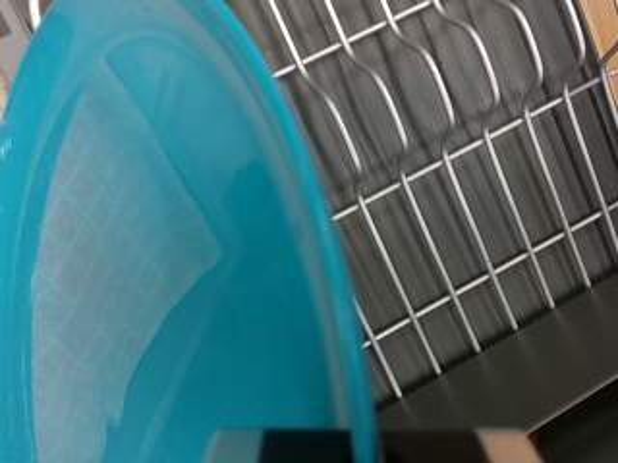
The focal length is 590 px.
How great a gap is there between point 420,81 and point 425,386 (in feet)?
0.653

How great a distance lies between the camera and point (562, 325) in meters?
0.383

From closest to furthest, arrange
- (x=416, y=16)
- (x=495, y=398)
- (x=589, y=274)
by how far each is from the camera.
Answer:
(x=495, y=398) → (x=416, y=16) → (x=589, y=274)

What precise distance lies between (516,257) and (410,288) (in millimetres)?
77

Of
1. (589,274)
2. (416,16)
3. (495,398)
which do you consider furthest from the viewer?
(589,274)

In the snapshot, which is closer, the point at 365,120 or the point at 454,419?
the point at 454,419

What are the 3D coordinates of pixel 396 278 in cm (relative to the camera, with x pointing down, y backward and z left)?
(3.2, -38.7, -5.1)

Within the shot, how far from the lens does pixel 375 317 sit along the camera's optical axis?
1.284 feet

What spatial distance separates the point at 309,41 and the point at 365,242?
13.0 centimetres

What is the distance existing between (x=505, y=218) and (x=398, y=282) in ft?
0.286

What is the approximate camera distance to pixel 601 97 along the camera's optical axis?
0.401 meters

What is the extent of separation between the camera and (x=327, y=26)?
0.362 metres

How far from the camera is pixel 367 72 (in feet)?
1.209

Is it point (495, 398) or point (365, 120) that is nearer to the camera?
point (495, 398)

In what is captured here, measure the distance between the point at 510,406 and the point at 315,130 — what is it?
0.644ft

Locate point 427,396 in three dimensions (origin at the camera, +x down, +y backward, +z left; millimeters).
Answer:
(106, -378, -69)

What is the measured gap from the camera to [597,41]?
0.393 meters

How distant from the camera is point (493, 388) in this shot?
34.8 centimetres

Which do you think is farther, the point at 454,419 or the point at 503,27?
the point at 503,27

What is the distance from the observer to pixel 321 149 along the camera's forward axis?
14.63 inches

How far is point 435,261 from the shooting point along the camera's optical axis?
1.287ft

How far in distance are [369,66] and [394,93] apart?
0.024 meters

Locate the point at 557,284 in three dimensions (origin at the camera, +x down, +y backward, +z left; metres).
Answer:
(0.037, -0.411, -0.165)
